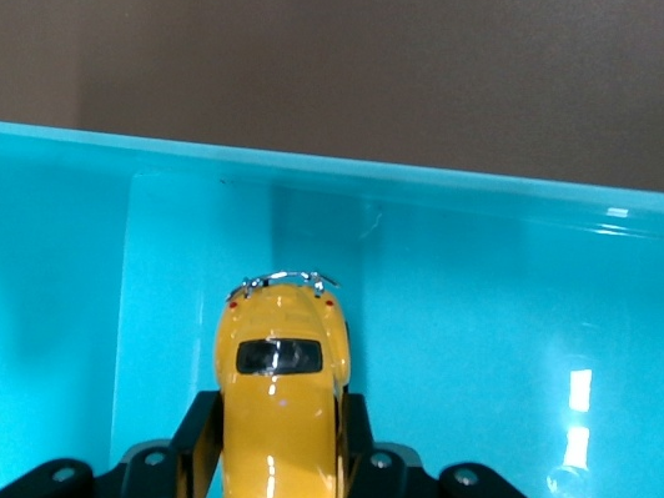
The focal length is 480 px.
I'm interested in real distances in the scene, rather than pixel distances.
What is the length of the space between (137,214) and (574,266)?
233 millimetres

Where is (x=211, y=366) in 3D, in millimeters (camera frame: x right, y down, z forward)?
(-69, 67, 273)

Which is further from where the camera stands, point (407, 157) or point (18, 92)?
point (18, 92)

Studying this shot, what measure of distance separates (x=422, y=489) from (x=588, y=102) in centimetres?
16.8

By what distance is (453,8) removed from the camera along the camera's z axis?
0.214m

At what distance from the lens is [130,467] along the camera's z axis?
0.369 ft

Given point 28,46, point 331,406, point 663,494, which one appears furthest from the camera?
point 28,46

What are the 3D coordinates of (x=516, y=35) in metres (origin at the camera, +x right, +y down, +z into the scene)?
(0.078, -0.091, 0.207)

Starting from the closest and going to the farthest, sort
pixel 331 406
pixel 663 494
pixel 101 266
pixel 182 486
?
pixel 182 486 < pixel 331 406 < pixel 663 494 < pixel 101 266

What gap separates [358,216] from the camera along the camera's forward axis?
0.237m

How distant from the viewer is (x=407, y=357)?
0.235 meters

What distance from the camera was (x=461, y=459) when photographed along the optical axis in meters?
0.231

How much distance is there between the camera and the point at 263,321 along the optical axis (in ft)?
0.525

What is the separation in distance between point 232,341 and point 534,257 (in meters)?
0.134

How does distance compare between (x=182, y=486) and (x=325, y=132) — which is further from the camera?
(x=325, y=132)

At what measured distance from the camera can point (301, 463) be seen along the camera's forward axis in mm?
149

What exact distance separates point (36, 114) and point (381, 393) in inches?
10.81

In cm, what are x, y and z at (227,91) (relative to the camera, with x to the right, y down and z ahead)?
(-5.6, -8.4, 25.5)

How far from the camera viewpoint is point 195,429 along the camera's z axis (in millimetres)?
133

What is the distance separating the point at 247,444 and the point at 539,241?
14.6 cm

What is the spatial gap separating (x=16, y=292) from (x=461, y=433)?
0.224 m

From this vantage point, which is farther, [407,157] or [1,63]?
[1,63]

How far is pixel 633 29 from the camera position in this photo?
19.3 centimetres
